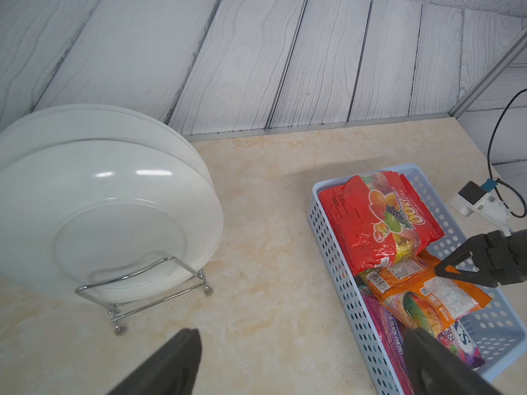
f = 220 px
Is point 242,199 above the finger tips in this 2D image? Yes
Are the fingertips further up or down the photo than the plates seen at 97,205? Down
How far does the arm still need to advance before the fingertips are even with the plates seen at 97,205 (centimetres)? 10.9 centimetres
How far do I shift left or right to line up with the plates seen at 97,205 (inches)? Left: 6.7 inches
